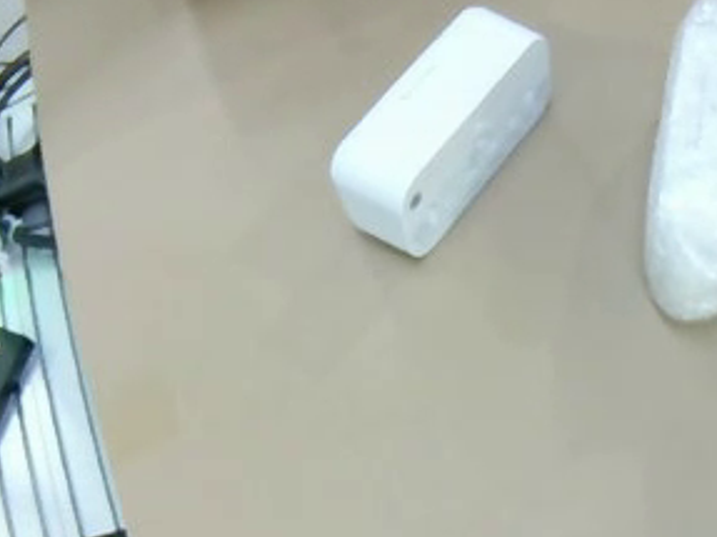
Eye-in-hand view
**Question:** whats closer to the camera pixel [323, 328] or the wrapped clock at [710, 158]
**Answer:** the wrapped clock at [710, 158]

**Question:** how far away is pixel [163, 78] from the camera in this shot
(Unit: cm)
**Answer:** 63 cm

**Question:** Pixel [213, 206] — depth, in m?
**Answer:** 0.56 m

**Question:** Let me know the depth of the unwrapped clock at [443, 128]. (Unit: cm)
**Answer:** 46 cm

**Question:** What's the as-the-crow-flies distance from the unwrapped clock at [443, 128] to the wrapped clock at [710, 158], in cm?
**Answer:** 13 cm

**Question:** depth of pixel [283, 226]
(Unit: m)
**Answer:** 0.54 m

